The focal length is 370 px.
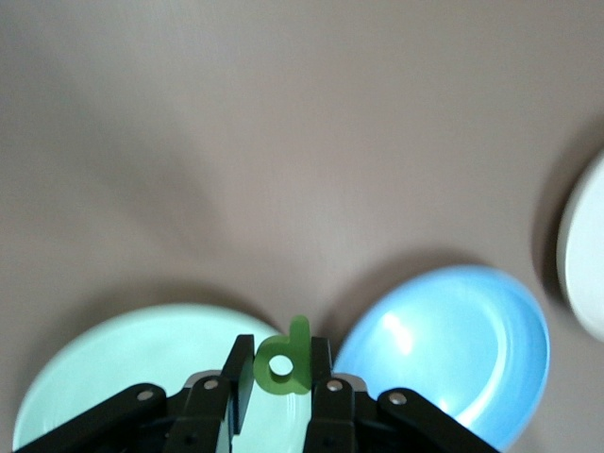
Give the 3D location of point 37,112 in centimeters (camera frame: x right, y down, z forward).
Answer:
(-15.3, -6.7, 20.7)

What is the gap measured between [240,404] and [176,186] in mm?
150

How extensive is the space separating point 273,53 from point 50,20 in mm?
123

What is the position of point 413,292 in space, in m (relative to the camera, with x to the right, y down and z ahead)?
(0.083, 0.047, 0.280)

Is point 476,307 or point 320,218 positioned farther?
point 476,307

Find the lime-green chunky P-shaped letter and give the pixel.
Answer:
(284, 360)

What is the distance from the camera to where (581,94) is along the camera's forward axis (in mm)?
285

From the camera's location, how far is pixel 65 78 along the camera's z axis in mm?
206

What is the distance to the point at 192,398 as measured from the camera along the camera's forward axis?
110mm

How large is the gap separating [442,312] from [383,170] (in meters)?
0.124

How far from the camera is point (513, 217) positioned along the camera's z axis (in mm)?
296

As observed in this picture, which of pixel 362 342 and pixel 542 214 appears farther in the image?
pixel 542 214

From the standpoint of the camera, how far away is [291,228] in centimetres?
25.6

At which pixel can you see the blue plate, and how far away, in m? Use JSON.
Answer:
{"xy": [453, 344], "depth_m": 0.303}

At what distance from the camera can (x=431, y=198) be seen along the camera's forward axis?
0.902 feet

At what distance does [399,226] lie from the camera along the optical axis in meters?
0.274

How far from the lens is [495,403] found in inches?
12.73

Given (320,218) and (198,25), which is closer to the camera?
(198,25)

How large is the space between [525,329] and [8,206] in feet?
1.240
